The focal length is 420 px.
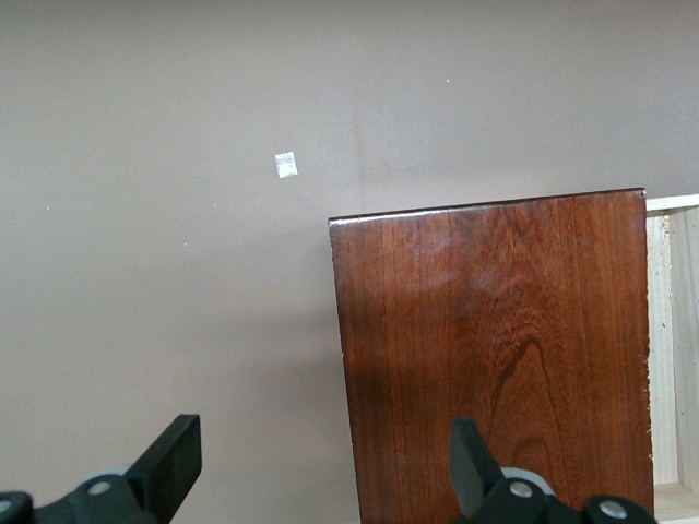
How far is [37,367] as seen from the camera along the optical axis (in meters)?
0.57

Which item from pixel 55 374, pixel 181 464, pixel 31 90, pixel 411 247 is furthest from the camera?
pixel 55 374

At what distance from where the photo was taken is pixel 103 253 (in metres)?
0.55

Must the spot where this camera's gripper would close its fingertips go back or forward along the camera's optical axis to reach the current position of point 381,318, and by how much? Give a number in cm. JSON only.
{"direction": "forward", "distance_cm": 18.4}

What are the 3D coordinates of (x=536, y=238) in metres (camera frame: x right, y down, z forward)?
(0.149, -0.023, 0.342)

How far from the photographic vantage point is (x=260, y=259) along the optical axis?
553 millimetres

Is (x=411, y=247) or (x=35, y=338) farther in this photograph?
(x=35, y=338)

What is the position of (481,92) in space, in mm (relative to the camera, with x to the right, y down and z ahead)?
(162, -221, 532)

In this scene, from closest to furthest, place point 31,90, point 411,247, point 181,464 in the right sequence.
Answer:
point 181,464, point 411,247, point 31,90

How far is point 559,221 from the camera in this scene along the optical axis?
0.34 meters

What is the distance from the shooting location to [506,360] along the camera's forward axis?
1.155 feet

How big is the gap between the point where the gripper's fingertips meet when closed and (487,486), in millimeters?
70

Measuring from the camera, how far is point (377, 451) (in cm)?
35.9

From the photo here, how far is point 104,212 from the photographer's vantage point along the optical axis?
54.7cm

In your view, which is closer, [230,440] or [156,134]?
[156,134]

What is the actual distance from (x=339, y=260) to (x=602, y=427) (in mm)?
266

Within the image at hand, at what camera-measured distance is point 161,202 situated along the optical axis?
0.55m

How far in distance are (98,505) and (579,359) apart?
1.168 feet

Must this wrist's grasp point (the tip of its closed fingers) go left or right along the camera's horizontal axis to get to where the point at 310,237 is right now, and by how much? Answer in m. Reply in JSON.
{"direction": "left", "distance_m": 0.044}

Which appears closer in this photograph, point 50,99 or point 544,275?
point 544,275

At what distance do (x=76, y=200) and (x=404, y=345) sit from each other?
1.546 feet

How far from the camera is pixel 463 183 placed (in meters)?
0.54

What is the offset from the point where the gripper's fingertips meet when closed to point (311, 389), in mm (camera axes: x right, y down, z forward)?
(-45, 103, 406)

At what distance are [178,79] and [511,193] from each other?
449mm

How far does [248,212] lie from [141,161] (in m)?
0.15

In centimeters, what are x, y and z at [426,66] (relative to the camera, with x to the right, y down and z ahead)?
(9.2, -25.2, 52.9)

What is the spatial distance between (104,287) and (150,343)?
0.10 m
